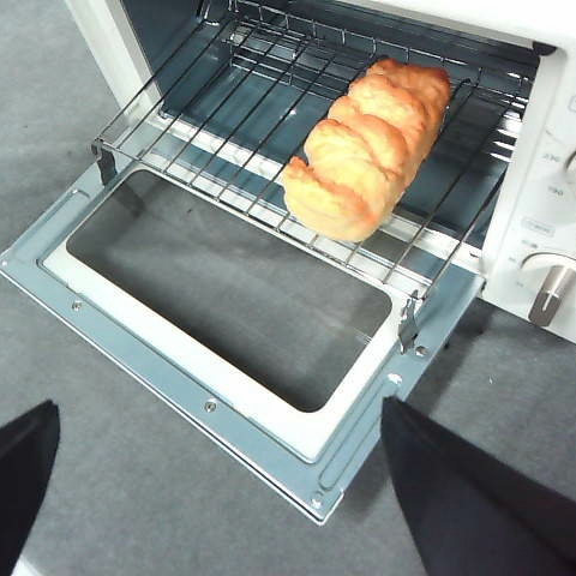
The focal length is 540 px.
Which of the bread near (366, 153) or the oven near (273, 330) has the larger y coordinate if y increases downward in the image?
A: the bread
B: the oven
B
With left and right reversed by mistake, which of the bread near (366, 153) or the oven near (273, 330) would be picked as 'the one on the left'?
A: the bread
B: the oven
A
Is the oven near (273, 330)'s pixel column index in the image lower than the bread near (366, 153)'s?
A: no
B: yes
B
